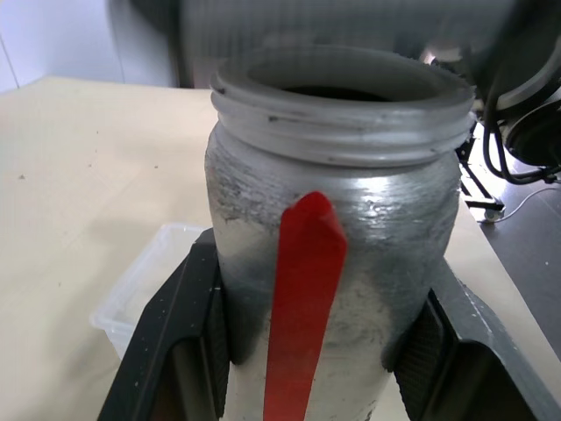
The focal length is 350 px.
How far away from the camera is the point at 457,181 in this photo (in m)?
0.06

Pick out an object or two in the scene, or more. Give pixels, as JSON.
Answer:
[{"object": "jar", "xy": [332, 254]}]

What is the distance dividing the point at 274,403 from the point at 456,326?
4.0 centimetres

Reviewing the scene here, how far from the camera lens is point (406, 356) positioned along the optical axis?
72 millimetres

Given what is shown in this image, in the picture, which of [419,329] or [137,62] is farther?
[137,62]

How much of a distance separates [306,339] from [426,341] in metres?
0.02

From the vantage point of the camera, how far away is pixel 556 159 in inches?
11.23

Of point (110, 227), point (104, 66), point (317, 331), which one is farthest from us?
point (104, 66)

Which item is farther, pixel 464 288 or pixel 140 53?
pixel 140 53

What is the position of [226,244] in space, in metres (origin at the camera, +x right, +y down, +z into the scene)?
(-0.010, 0.006, 0.062)

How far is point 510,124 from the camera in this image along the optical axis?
278 mm

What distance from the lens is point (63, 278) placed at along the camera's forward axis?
0.27 m

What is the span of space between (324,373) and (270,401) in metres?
0.01

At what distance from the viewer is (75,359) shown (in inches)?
8.40

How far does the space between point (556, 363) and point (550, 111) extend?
18.0 centimetres

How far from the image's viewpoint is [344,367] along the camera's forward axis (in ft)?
0.22

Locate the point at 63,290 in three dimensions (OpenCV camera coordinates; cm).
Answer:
(-16.4, 6.0, 25.9)

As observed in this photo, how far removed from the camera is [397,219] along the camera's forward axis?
5.5 cm
